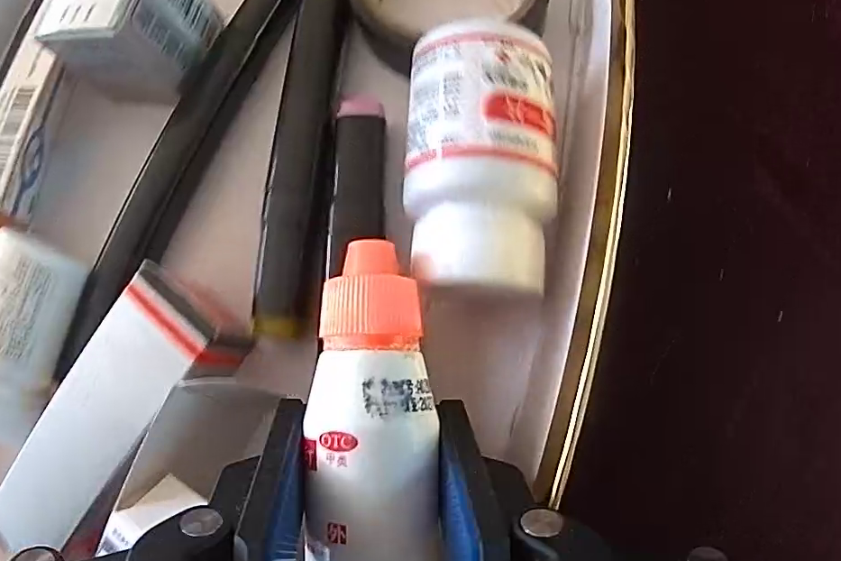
(1) Suppose the image is mirrored so that its top and bottom trade places. Is the barcode at <16, 108> then on the left or right side?
Solution: left
(2) If you number the objects in this photo along a horizontal line so that the barcode at <16, 108> gets a smaller number than the white pill bottle at <482, 160>, do you start counting from the left or right?
Solution: left
